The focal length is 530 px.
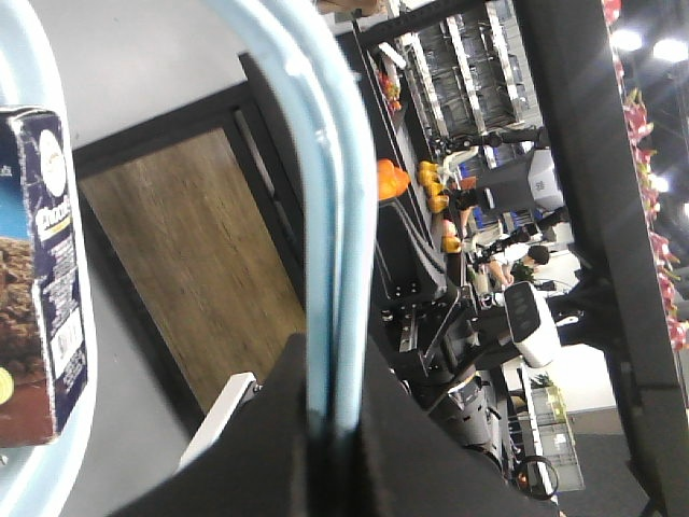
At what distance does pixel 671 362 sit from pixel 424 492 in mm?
1734

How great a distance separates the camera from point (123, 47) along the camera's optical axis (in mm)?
1890

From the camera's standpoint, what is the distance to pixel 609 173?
4.484 feet

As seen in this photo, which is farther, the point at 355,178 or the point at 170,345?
the point at 170,345

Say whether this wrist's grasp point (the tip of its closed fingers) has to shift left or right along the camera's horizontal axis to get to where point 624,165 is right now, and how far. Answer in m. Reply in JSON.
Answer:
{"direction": "right", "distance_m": 0.721}

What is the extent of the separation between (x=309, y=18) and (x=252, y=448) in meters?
0.06

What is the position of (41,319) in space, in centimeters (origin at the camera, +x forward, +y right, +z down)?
(18.1, -9.7, 2.8)

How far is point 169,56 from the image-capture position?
7.032 ft

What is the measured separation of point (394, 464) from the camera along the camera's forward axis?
0.07 metres

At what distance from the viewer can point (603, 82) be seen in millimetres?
1243

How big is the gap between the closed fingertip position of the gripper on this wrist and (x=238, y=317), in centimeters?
124.4

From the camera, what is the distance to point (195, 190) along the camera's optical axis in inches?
49.68

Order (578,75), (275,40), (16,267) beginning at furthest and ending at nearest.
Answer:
(578,75)
(16,267)
(275,40)

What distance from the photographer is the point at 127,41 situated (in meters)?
1.93

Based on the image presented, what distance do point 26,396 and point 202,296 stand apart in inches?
46.01

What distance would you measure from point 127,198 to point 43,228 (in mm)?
1215

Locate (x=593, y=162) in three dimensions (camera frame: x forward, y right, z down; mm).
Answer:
(1437, 706, -199)

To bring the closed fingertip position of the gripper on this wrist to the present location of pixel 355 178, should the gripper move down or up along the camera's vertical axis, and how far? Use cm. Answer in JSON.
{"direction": "up", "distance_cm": 3.9}

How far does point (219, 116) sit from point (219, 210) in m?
0.22

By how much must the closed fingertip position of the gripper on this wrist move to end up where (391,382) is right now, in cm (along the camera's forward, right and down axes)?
(-2.4, 1.1, -0.3)

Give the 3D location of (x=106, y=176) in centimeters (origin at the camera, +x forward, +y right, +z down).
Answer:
(134.8, -56.7, -15.2)

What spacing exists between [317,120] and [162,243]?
52.12 inches

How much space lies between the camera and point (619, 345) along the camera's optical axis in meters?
1.66

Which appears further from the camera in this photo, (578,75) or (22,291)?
(578,75)

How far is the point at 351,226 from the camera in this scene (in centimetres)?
8.1

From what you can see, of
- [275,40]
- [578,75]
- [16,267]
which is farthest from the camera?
[578,75]
